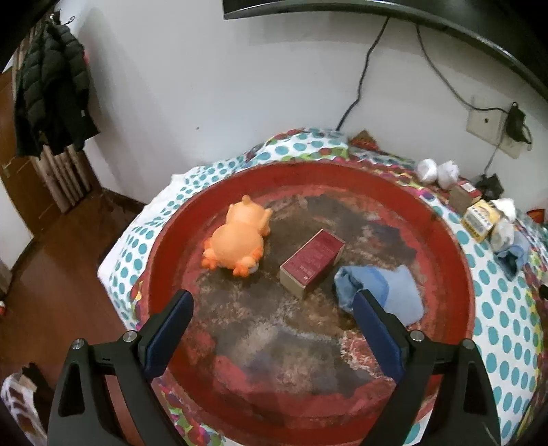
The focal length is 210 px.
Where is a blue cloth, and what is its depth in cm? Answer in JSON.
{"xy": [394, 290], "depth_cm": 13.6}
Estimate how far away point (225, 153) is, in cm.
64.0
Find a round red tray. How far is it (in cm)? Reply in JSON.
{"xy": [267, 366], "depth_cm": 14.4}
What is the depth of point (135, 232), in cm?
43.3
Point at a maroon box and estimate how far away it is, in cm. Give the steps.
Location: (301, 273)
Edges: (299, 248), (323, 274)
Size in pixels = √((323 - 299)² + (274 - 248)²) = 35 px
True size ≈ 3.1 cm
Distance from the camera = focal length · true size / size in pixels = 210 · 3.1 / 35 = 18.6 cm
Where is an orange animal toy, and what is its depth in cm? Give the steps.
Location: (235, 246)
Edges: (217, 229), (263, 242)
Size in pixels = √((263 - 217)² + (242 - 229)²) = 48 px
True size ≈ 4.5 cm
Distance from the camera = focal length · true size / size in pixels = 210 · 4.5 / 48 = 19.7 cm
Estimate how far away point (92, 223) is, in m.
1.35
